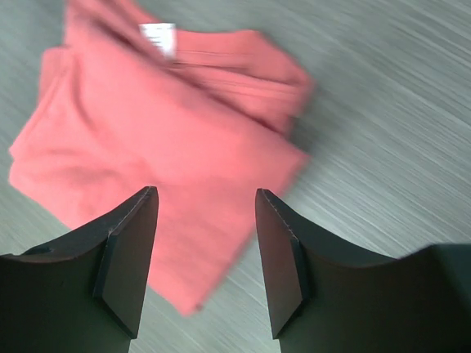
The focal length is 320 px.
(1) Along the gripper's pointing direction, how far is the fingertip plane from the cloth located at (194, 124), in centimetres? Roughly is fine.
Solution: I'd say 9 centimetres.
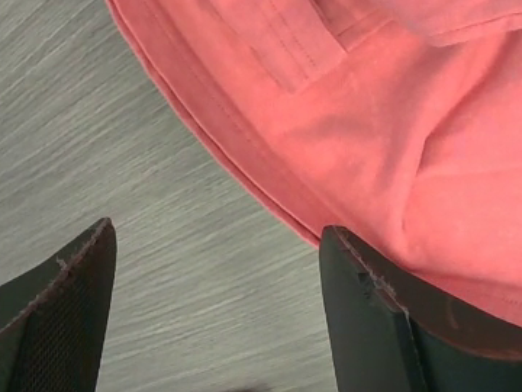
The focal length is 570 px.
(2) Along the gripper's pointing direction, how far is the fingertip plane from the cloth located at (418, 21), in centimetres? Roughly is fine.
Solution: I'd say 9 centimetres.
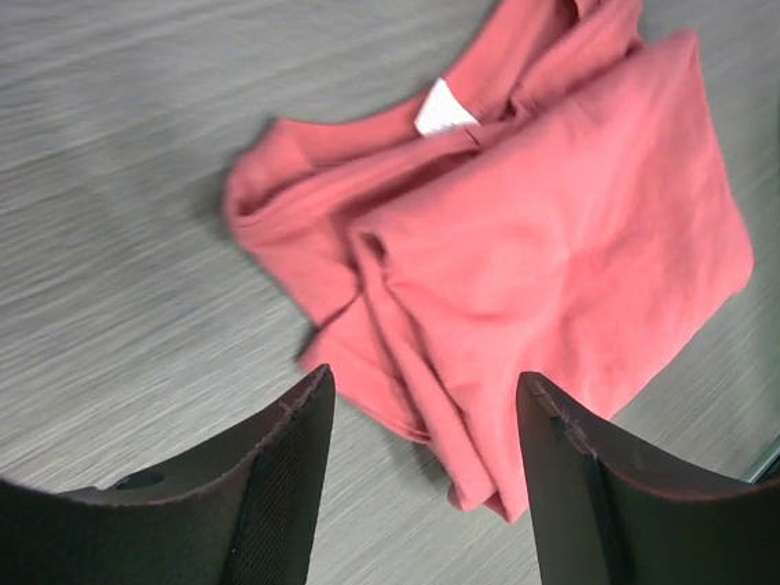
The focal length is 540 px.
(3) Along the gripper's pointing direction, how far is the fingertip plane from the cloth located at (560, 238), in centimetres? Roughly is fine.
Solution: I'd say 13 centimetres.
